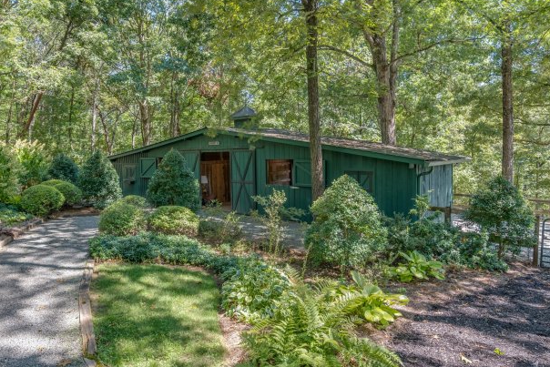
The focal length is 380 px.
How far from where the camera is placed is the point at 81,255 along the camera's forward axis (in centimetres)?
625

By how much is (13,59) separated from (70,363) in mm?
15237

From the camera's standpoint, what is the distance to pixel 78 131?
83.7ft

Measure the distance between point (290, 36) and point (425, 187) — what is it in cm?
510

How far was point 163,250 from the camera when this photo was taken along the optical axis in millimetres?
6360

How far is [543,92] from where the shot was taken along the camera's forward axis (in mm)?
15555

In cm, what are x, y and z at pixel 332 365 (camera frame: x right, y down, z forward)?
(45, 144, 308)

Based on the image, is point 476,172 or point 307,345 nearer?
point 307,345

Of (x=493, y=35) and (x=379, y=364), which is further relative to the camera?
(x=493, y=35)

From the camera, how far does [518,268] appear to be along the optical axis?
292 inches

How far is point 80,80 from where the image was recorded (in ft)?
58.9

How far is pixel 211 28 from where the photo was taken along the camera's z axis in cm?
1782

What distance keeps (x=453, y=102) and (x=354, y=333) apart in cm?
1509

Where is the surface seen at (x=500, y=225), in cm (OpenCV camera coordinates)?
(420, 78, 748)

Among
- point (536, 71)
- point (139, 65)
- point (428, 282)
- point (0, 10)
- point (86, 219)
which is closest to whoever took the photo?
point (428, 282)

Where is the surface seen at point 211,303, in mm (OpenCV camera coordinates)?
(-786, 1468, 4621)

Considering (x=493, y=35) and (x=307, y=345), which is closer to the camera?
(x=307, y=345)

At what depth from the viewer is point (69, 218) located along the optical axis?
996cm

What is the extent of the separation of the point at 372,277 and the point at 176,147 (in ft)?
31.9

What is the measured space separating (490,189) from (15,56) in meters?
16.7

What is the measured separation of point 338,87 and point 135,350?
13.3 meters

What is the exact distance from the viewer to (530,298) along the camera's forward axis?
565cm

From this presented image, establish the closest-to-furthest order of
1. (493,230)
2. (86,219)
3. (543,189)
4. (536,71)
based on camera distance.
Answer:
(493,230) < (86,219) < (536,71) < (543,189)
